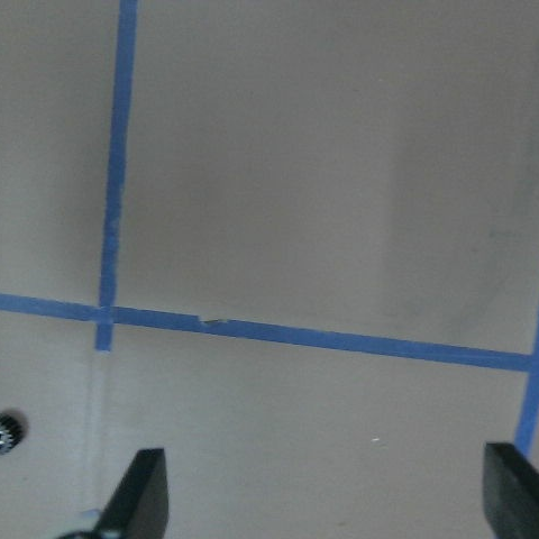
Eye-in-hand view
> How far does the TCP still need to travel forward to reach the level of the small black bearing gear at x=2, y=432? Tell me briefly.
About 147 mm along the axis.
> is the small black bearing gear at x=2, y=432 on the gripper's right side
No
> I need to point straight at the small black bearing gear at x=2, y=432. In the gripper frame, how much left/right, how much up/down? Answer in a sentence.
Go 181 mm left and 53 mm down.
